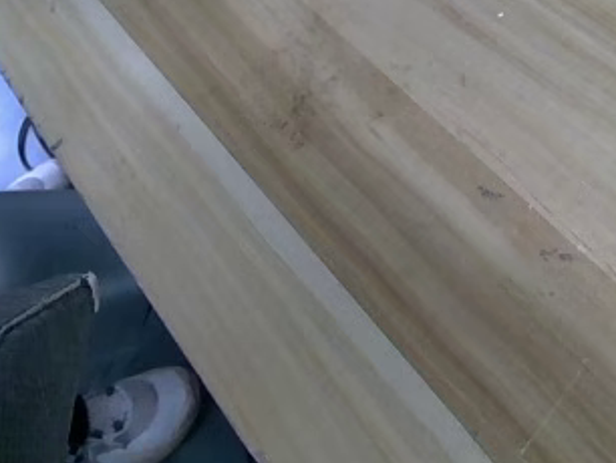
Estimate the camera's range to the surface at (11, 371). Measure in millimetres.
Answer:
78 mm.
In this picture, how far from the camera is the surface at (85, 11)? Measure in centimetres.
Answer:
32.9 cm.
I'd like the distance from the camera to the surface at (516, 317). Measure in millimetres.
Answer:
221 mm.
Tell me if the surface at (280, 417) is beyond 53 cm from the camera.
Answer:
Nope.
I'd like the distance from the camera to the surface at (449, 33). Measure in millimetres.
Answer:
260 mm.
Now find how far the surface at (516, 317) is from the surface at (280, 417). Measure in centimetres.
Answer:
7.4 cm.
